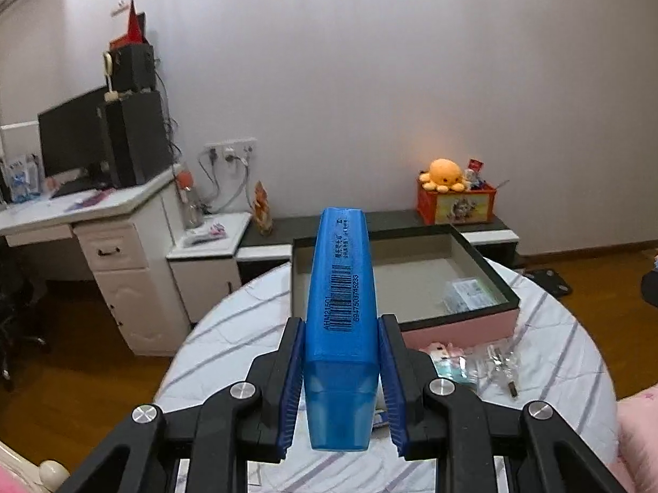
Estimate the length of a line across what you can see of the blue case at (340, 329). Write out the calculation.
Actual size ≈ 2.4 cm
Edges: (305, 329), (377, 329)
Size in pixels = 377 − 305 = 72 px
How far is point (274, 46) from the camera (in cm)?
120.4
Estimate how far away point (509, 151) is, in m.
1.45
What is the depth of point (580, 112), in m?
1.34
